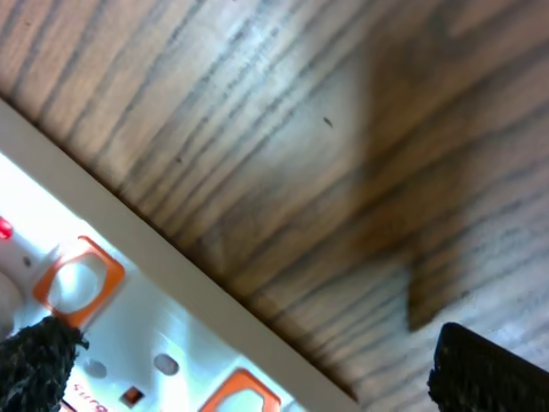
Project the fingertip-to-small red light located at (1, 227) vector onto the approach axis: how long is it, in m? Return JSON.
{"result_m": 0.008}
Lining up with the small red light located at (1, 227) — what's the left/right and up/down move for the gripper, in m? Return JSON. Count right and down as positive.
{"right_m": -0.063, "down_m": -0.028}
